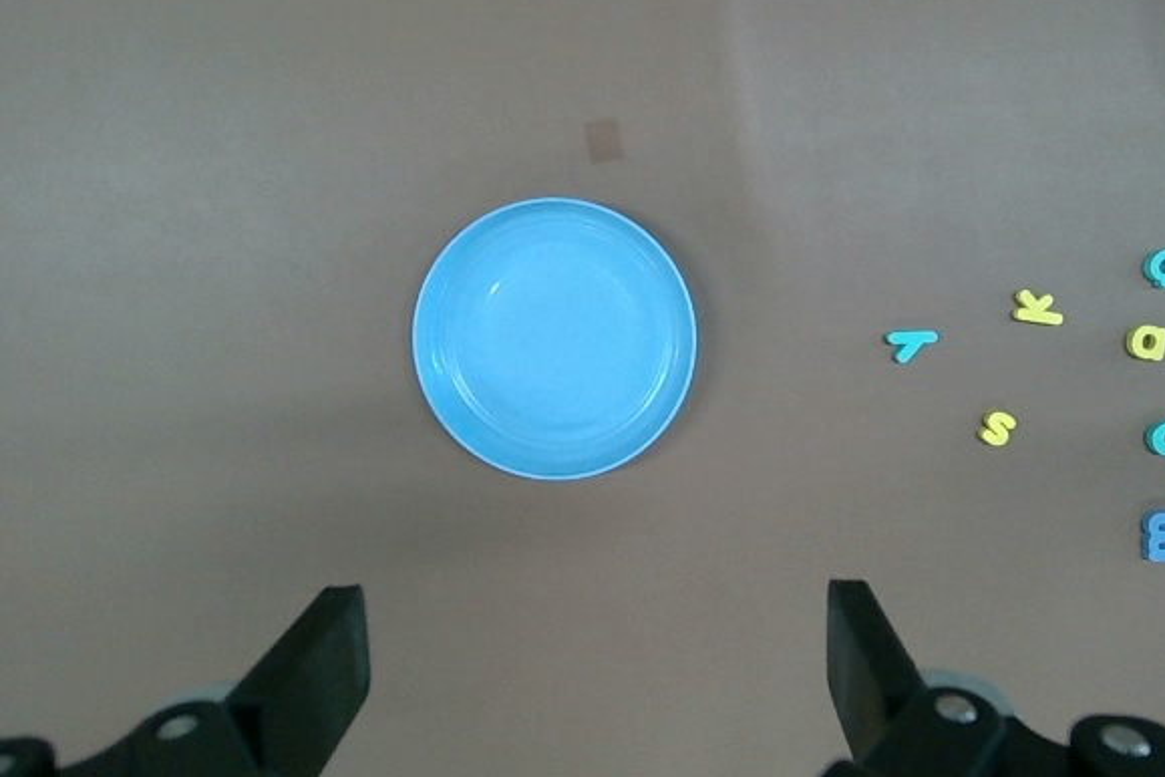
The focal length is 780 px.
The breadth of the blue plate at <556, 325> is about 0.198 m.
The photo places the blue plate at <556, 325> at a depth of 0.564 m.
